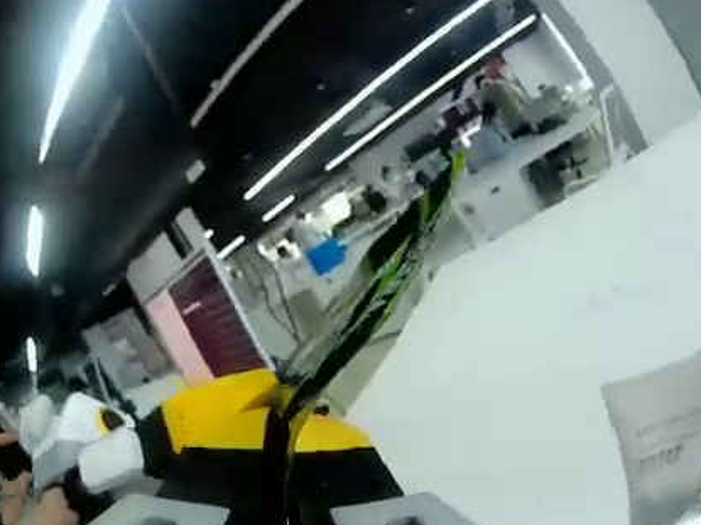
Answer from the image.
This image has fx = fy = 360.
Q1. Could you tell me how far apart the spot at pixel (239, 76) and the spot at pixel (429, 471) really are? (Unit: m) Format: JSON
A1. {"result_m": 3.6}

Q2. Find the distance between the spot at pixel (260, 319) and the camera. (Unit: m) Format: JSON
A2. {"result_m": 3.6}

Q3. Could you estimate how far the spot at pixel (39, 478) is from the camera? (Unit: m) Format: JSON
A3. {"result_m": 0.1}

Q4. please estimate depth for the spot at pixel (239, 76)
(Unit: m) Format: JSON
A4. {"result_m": 3.1}

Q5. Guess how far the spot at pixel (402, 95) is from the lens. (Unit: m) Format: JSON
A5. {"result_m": 5.2}

